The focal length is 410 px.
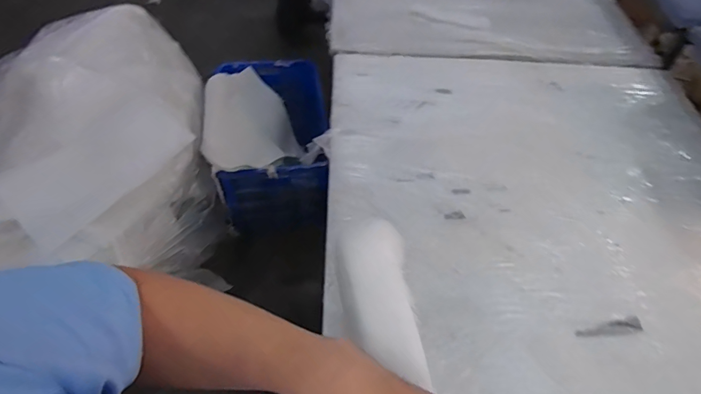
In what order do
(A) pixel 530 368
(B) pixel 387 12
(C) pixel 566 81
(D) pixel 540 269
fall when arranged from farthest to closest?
(B) pixel 387 12 → (C) pixel 566 81 → (D) pixel 540 269 → (A) pixel 530 368

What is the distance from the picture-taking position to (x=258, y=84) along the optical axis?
5.817 feet

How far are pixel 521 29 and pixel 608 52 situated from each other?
32.7cm

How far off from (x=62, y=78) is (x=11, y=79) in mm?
141

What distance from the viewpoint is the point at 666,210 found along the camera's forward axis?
109.0 centimetres

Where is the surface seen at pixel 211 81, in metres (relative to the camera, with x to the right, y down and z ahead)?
(-0.560, -0.464, 1.678)

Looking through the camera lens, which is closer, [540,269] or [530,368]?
[530,368]

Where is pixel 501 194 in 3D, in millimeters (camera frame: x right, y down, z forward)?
(412, -8, 1109)

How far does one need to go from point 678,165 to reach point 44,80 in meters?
1.99

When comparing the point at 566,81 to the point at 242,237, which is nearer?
the point at 566,81

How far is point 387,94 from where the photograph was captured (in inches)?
51.63

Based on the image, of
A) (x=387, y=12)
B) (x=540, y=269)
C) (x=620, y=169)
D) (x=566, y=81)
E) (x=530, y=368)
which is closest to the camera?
(x=530, y=368)

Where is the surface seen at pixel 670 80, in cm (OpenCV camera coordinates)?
(118.1, -43.0, 148.8)

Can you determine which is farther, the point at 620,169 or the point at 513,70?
the point at 513,70

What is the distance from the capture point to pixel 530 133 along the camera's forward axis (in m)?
1.21

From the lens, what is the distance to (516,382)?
822 millimetres

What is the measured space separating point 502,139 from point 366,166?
41.1cm

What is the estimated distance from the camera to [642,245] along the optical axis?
101.9 centimetres

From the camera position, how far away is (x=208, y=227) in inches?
56.89

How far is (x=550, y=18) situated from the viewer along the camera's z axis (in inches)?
63.21

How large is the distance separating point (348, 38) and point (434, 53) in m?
0.32

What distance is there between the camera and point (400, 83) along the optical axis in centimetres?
134.2

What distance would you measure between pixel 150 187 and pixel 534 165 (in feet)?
3.70
